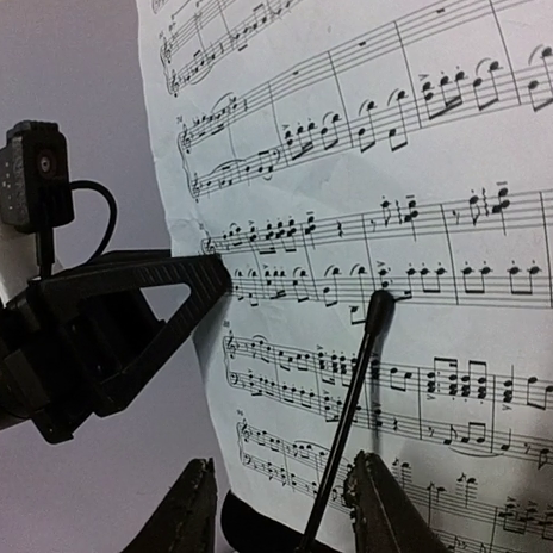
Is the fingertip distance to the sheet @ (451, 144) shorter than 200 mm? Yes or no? yes
